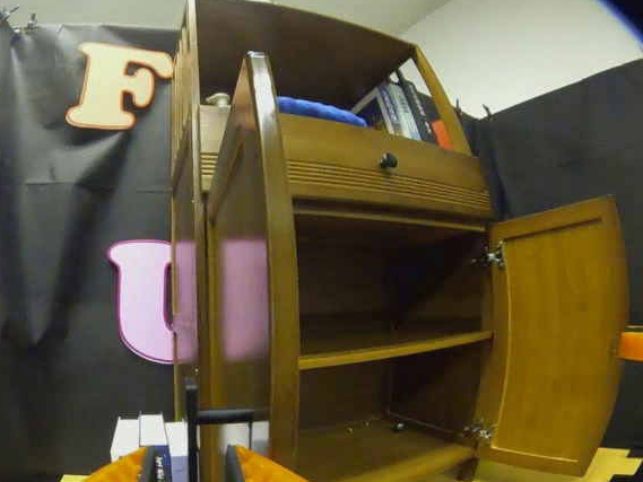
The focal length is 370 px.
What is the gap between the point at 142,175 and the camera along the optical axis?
0.721 meters

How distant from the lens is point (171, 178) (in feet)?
2.365

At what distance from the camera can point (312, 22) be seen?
68.7cm

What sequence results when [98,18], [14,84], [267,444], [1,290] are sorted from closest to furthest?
1. [267,444]
2. [1,290]
3. [14,84]
4. [98,18]

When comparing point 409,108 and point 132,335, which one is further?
point 409,108

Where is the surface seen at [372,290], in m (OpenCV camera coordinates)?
(0.131, 0.135, 0.897)

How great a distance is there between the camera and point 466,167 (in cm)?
65.1

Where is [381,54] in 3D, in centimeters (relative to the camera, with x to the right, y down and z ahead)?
(20.0, -53.1, 81.1)

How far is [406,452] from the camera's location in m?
0.648

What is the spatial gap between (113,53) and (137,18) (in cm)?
22.2

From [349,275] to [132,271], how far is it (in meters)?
0.499

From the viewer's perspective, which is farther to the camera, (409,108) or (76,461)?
(409,108)

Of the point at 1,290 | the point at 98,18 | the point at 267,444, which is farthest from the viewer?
the point at 98,18

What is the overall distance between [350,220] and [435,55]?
1.797 metres

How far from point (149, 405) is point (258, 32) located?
0.982 m

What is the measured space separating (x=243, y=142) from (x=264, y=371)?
12.8cm

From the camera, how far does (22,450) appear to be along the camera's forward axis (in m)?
0.381

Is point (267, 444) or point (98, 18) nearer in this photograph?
point (267, 444)

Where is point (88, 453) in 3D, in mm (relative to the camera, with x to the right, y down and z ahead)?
(-454, 519, 519)

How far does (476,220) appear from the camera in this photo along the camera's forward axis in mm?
641

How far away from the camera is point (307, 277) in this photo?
2.661 ft

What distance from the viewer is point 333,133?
51.6cm

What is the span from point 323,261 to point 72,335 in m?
0.582
